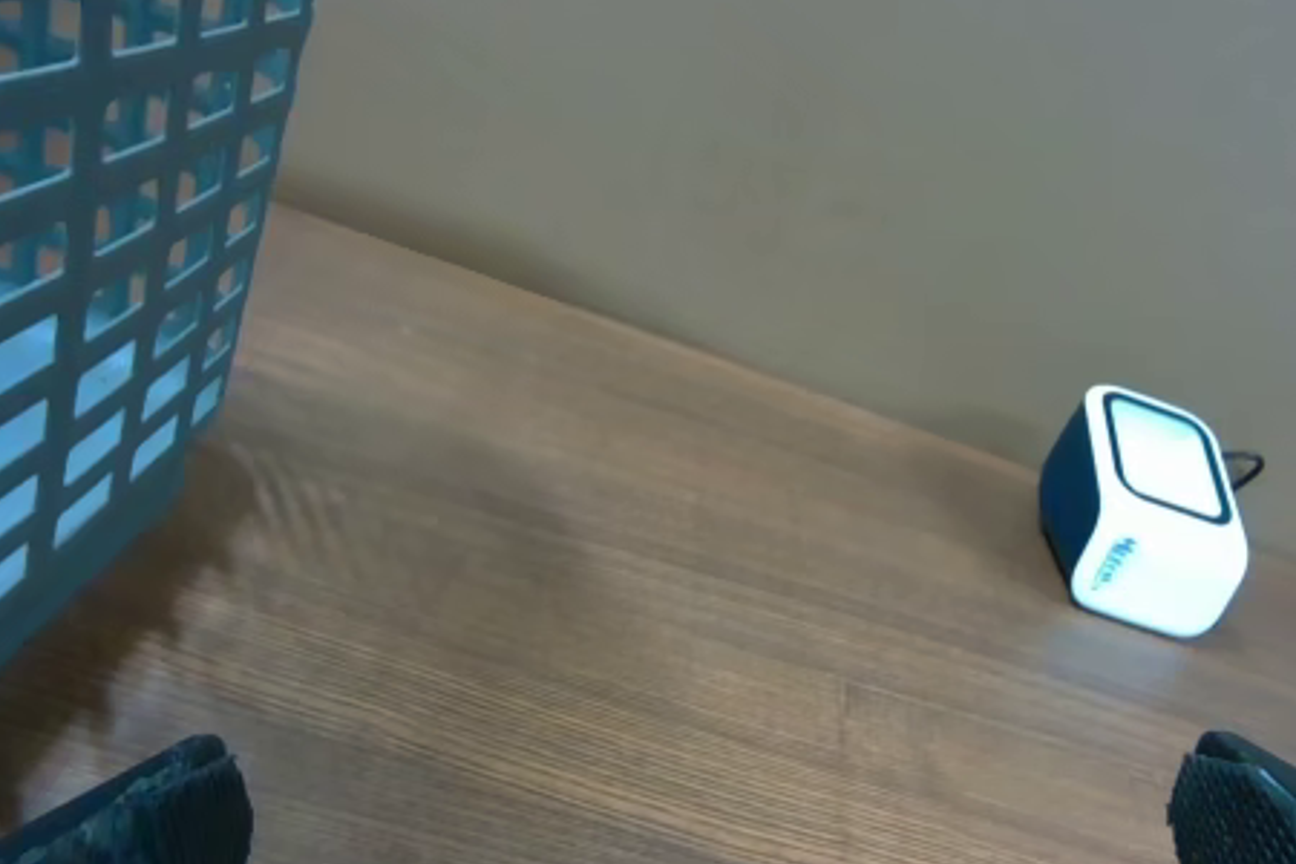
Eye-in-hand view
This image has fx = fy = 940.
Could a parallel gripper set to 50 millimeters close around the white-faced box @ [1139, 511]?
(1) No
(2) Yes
(1)
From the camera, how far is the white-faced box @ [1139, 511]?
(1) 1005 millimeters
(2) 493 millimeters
(2)
